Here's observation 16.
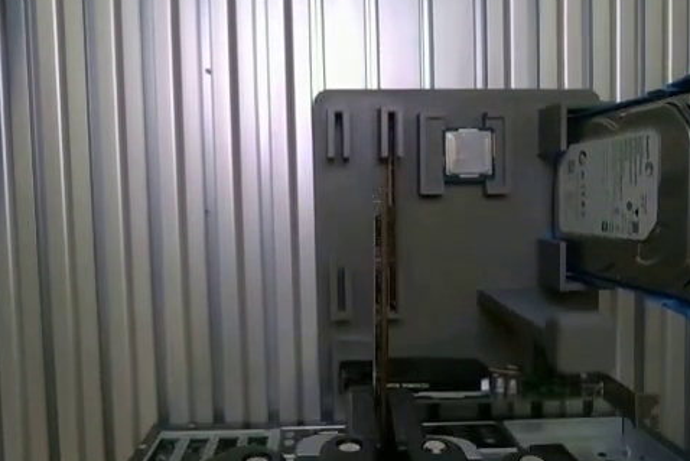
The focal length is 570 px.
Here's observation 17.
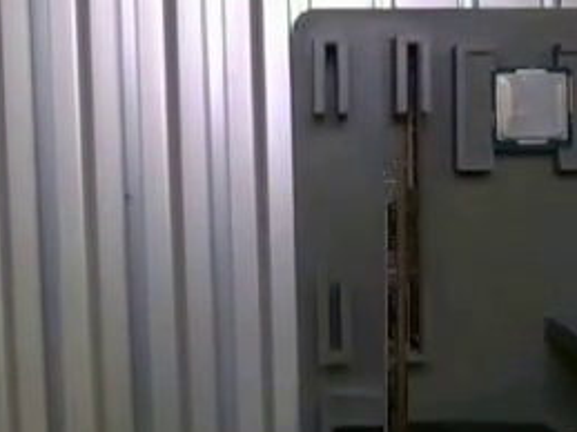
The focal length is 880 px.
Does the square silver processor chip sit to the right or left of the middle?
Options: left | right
right
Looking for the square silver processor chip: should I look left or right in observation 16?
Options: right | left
right
